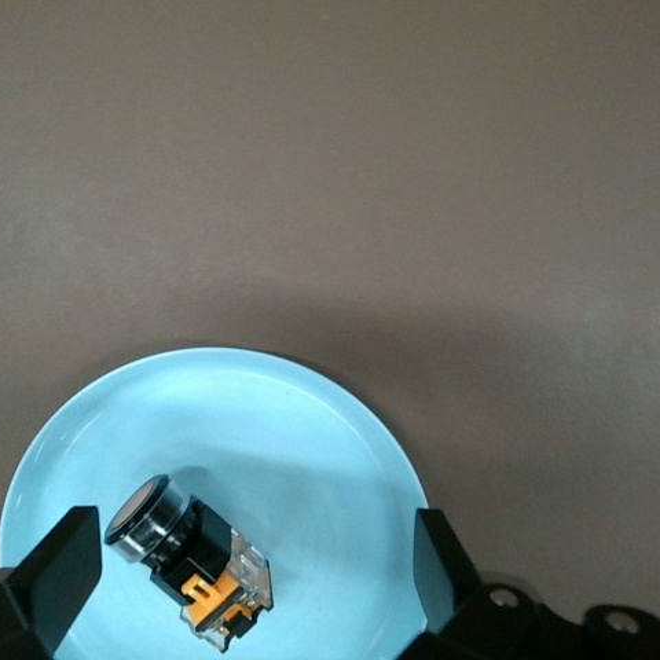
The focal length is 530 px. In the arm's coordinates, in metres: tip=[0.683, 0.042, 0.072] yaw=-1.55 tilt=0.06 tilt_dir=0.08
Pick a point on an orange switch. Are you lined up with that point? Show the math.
Orange switch: pixel (189, 561)
Where the gripper would land: (268, 471)
Offset right in the picture ~ -0.031 m
Offset up in the picture ~ -0.026 m
Picture right, in the arm's axes = (cos(yaw), sin(yaw)) = (cos(-1.55), sin(-1.55)) = (0.021, -1.000)
Picture up, in the arm's axes = (-sin(yaw), cos(yaw)) = (1.000, 0.021)
Move = offset right * picture right + offset up * picture up = -0.031 * (0.021, -1.000) + (-0.026) * (1.000, 0.021) = (-0.027, 0.030) m
New position = tip + move = (0.683, 0.042) + (-0.027, 0.030) = (0.656, 0.072) m
Length of the move = sqrt((-0.027)**2 + 0.030**2) = 0.040 m
Lined up (within 0.02 m)? 0.040 >= 0.02, so no
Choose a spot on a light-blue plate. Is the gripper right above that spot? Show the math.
Light-blue plate: pixel (286, 440)
Where the gripper would land: (268, 471)
Offset right in the picture ~ 0.008 m
Offset up in the picture ~ 0.014 m
Picture right, in the arm's axes = (cos(yaw), sin(yaw)) = (cos(-1.55), sin(-1.55)) = (0.021, -1.000)
Picture up, in the arm's axes = (-sin(yaw), cos(yaw)) = (1.000, 0.021)
Move = offset right * picture right + offset up * picture up = 0.008 * (0.021, -1.000) + 0.014 * (1.000, 0.021) = (0.014, -0.008) m
New position = tip + move = (0.683, 0.042) + (0.014, -0.008) = (0.697, 0.034) m
Length of the move = sqrt(0.014**2 + (-0.008)**2) = 0.016 m
Lined up (within 0.02 m)? 0.016 < 0.02, so yes
